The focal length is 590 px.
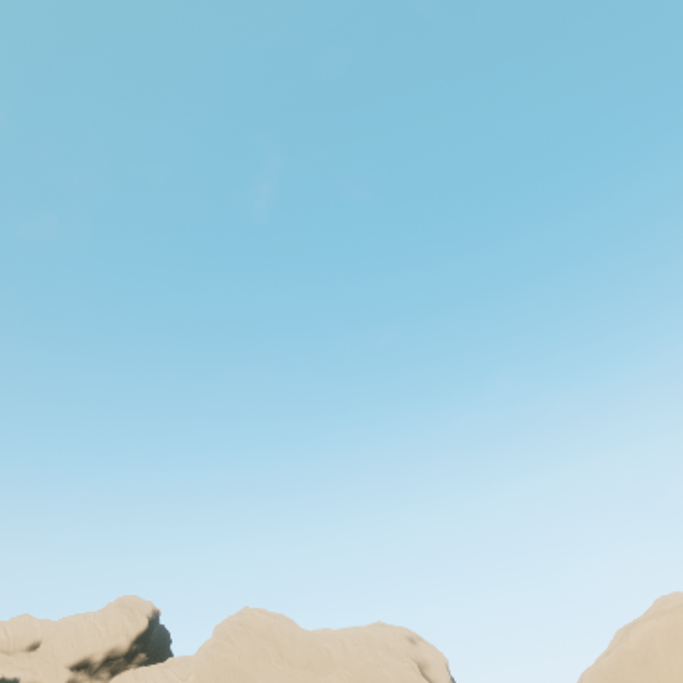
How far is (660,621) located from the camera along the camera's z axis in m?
20.9

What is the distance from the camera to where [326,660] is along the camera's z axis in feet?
260

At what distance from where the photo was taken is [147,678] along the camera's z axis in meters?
86.1

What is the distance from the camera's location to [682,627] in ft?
66.0

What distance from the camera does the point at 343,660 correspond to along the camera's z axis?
77.9 m

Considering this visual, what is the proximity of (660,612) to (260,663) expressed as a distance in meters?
72.2

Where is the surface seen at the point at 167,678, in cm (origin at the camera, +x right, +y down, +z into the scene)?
(-2221, 4487, 8538)

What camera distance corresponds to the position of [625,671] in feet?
69.6

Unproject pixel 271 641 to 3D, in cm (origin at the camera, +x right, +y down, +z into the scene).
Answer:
(-838, 4045, 8428)

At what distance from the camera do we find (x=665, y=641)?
66.8 feet

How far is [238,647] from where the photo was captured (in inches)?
3349

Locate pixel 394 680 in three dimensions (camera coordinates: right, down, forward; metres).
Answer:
(7.27, 40.44, 73.03)

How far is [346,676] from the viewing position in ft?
248
